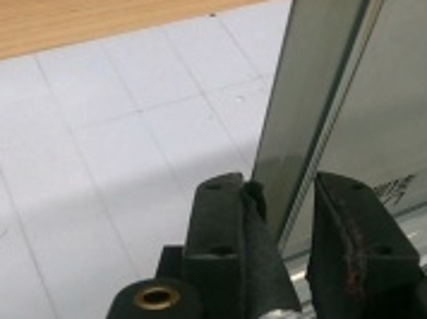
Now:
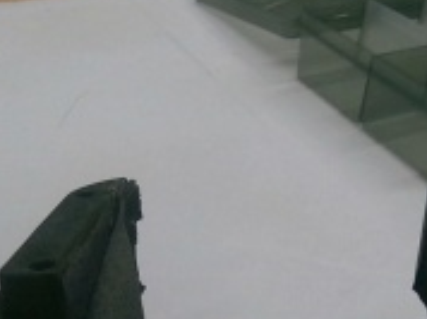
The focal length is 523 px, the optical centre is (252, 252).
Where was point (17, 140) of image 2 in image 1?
out of view
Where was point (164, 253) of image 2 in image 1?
out of view
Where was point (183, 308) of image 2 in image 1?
out of view
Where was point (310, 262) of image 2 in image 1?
out of view
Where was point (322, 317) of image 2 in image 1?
out of view
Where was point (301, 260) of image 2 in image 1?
out of view
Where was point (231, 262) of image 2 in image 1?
out of view
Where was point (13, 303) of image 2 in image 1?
on the gripper
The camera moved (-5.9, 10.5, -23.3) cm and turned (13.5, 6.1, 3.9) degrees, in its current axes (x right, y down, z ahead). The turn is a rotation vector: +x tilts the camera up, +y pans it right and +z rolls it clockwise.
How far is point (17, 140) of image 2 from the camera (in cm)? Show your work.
Same point in image 1: out of view, so can't triangulate
Depth ≈ 33.5 cm
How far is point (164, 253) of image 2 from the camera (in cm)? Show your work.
Same point in image 1: out of view, so can't triangulate
Depth ≈ 27.3 cm
